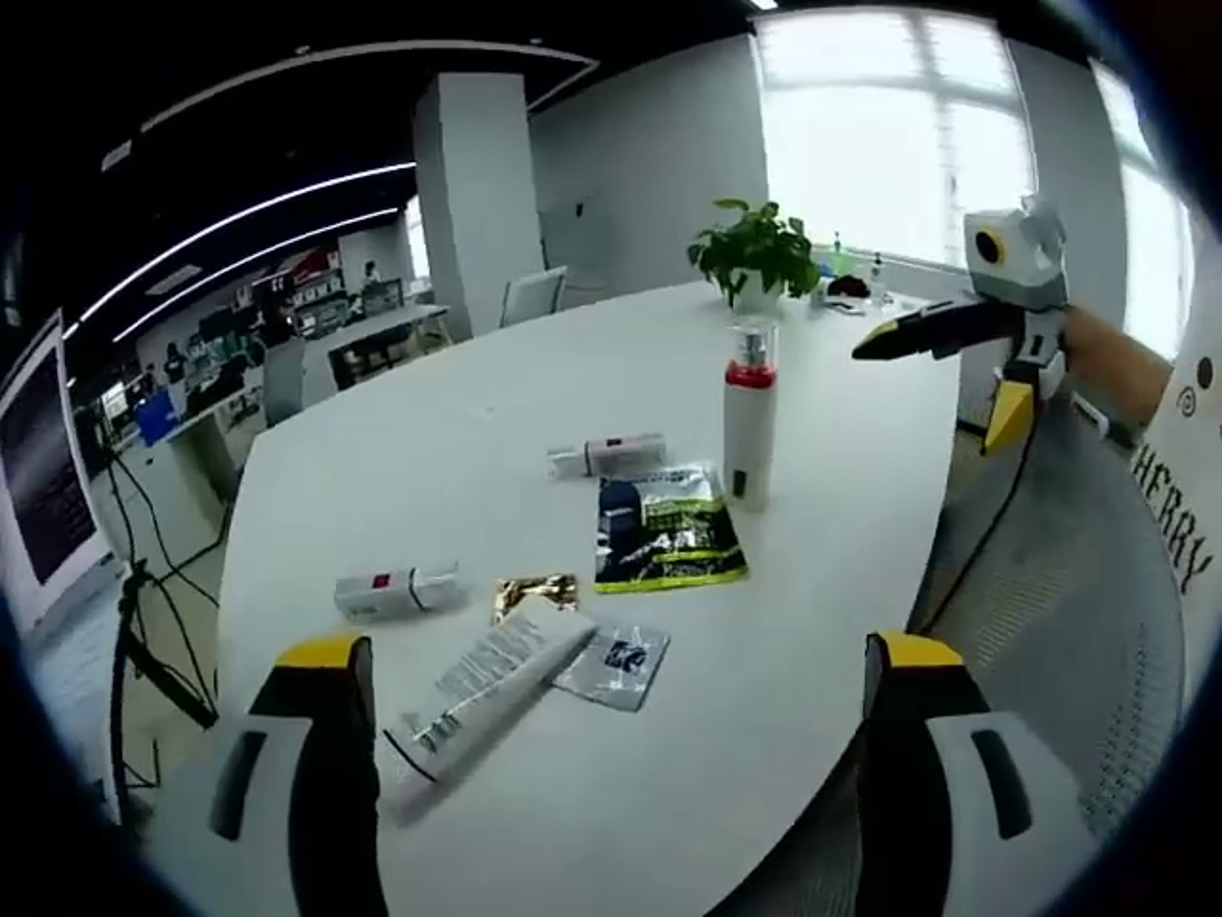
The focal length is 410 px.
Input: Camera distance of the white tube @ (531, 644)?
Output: 9 inches.
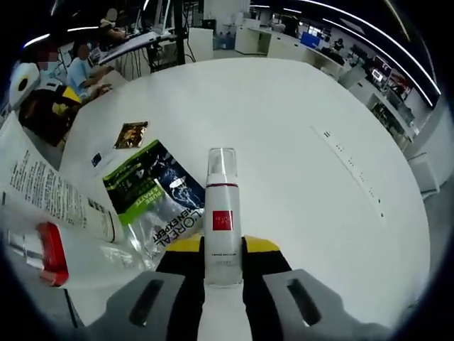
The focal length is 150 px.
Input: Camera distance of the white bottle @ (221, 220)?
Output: 4 inches.
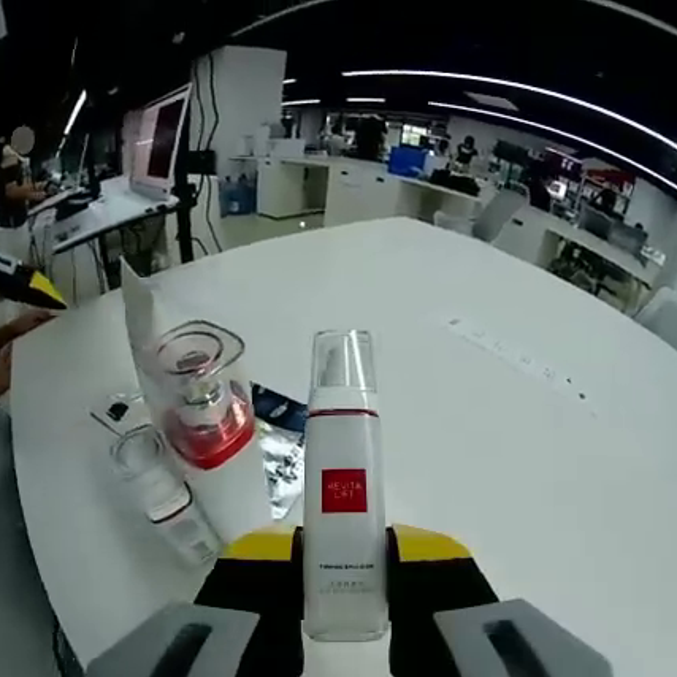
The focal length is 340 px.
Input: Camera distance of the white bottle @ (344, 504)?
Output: 4 inches.
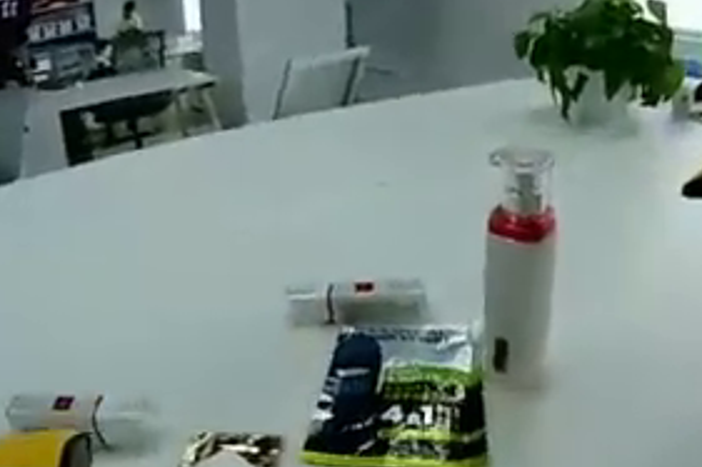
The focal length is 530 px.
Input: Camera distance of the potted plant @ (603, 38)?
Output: 39 inches.
